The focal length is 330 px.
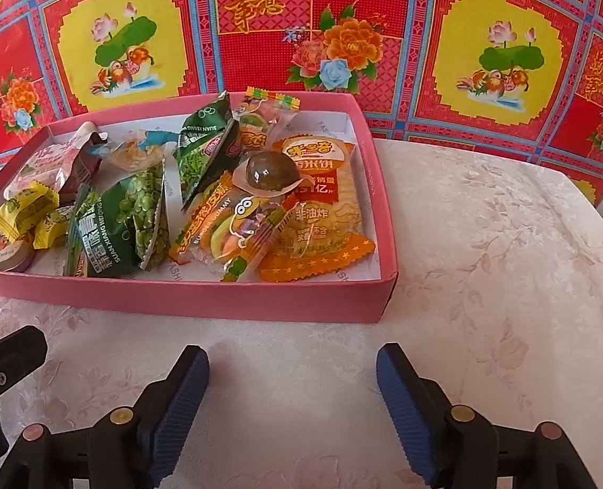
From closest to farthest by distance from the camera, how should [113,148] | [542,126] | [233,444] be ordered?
[233,444] < [113,148] < [542,126]

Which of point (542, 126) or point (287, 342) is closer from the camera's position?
point (287, 342)

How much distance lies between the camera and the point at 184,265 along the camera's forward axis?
0.490ft

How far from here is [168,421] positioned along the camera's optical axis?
70 mm

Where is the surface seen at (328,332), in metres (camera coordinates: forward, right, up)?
(0.129, 0.011, -0.036)

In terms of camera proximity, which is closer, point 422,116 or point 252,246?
point 252,246

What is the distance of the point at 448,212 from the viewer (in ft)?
0.593

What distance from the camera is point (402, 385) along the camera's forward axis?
0.279 ft

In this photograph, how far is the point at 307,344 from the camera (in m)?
0.125

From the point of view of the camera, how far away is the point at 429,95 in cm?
21.7

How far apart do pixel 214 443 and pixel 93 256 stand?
9.8 centimetres

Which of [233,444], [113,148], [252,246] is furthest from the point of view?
[113,148]

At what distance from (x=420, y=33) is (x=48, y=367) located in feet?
0.967

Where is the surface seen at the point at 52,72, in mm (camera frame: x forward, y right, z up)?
(186, -209, 153)

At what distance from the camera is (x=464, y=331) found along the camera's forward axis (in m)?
0.128

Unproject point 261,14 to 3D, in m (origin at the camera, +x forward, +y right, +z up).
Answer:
(0.179, -0.026, 0.157)

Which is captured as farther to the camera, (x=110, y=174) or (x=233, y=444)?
(x=110, y=174)

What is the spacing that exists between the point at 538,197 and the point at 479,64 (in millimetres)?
109

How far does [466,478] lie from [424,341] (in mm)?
80

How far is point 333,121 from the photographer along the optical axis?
0.749ft

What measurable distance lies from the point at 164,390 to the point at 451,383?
10.6 centimetres

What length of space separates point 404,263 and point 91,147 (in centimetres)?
21.0

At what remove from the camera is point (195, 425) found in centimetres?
10.0
